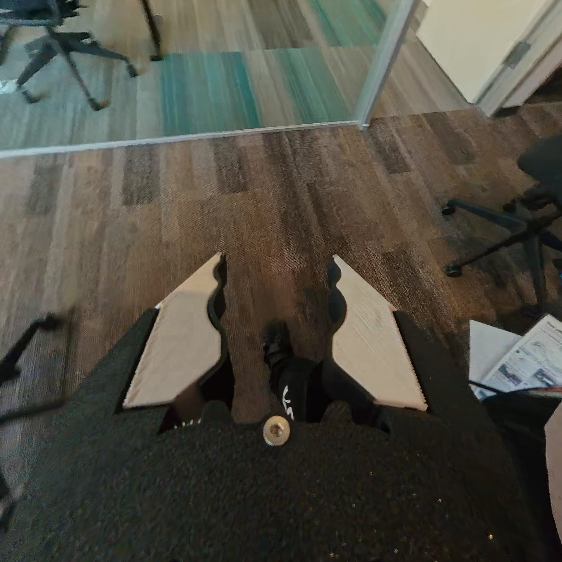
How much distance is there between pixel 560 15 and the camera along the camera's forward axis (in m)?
1.263

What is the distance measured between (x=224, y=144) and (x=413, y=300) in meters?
1.366

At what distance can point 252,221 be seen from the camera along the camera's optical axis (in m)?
1.232

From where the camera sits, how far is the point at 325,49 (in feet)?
6.099

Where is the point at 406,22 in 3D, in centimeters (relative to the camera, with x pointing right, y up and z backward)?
(57.3, 118.2, -108.1)

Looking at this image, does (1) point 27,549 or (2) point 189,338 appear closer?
(1) point 27,549

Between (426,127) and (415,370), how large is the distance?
80.42 inches

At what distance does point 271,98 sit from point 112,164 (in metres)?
1.092

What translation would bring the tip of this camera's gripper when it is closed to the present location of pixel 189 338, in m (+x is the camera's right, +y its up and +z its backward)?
(-0.031, -0.034, 0.073)

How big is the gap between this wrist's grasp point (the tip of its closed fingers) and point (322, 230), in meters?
1.128

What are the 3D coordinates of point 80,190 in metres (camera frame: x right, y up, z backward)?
(-1.060, 0.481, -1.247)

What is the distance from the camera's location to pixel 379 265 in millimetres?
1169

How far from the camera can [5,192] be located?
1214 millimetres

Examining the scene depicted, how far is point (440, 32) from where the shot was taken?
1.826 metres

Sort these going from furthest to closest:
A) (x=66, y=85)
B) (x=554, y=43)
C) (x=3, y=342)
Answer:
(x=66, y=85) → (x=554, y=43) → (x=3, y=342)

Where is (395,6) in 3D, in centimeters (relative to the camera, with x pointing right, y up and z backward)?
(52.5, 125.7, -107.8)

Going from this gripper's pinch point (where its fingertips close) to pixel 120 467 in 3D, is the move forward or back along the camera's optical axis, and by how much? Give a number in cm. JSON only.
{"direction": "back", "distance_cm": 10.5}

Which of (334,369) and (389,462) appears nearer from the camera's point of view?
(389,462)

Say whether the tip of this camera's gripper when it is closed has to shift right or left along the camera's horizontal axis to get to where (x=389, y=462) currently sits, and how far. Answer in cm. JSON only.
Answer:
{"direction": "right", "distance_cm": 2.2}

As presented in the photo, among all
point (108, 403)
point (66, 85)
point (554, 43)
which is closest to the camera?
point (108, 403)

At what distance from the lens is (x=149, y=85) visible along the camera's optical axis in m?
1.590

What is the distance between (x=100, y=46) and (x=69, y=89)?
51.8cm

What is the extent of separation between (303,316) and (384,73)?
134.9 cm

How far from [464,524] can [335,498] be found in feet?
0.070

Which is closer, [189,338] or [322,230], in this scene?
[189,338]

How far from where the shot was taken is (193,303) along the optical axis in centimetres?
9.5

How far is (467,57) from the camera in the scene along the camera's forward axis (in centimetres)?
167.2
